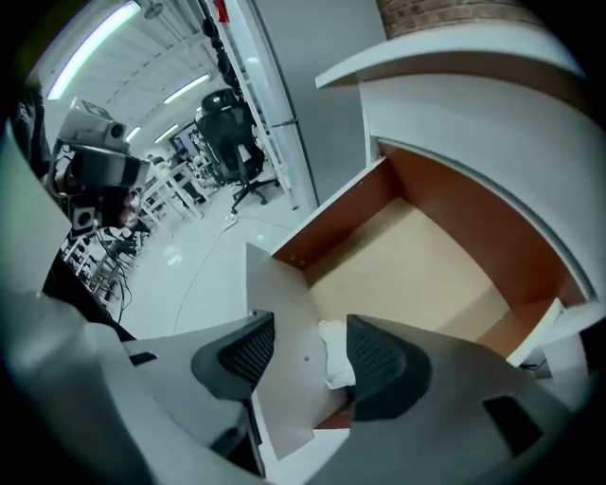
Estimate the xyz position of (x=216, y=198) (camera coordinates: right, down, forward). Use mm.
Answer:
(-1440, -750, 2070)

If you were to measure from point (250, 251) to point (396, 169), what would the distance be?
29.8 cm

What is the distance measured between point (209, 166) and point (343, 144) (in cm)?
143.2

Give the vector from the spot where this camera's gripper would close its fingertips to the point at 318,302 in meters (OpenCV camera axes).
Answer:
(0.038, 0.073, 0.187)

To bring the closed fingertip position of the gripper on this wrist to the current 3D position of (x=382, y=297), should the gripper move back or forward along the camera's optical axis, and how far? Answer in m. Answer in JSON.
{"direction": "forward", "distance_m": 0.115}

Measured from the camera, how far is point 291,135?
486mm

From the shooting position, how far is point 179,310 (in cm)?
101.2

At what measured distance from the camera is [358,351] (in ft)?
0.28

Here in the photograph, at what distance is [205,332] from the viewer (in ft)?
0.21

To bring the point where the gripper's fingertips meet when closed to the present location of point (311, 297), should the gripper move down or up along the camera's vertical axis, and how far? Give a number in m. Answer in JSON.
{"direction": "down", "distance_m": 0.066}

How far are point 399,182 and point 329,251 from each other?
0.21 meters

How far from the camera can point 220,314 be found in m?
0.93

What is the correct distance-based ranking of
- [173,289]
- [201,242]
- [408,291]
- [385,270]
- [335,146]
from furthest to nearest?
[201,242] > [173,289] > [335,146] > [385,270] > [408,291]

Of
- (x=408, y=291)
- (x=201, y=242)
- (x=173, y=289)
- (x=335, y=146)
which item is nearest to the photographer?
(x=408, y=291)

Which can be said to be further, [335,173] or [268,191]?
[268,191]

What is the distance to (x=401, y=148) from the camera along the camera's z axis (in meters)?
0.15

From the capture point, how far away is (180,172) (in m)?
1.54

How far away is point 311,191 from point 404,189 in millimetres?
520

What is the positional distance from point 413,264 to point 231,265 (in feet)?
4.15

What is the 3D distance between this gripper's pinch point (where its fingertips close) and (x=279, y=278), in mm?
166

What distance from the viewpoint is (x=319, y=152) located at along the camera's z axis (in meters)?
0.57

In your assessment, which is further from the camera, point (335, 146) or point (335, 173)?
point (335, 173)

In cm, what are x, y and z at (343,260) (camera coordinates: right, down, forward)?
(8.5, 3.7, 30.2)

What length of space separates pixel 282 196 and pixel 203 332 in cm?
159.6

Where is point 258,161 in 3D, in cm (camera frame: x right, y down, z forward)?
(-48.4, -86.8, 133.9)

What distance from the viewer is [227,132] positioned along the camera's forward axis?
100.5cm

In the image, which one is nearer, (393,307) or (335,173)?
(393,307)
